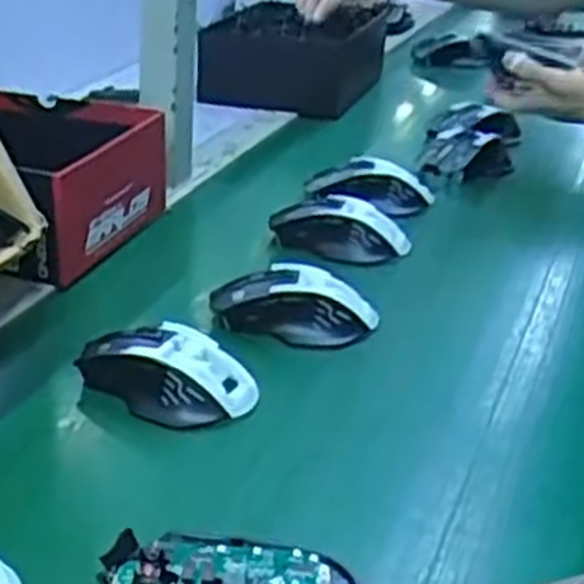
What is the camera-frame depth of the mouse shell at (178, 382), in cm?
59.3
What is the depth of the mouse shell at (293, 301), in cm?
67.7
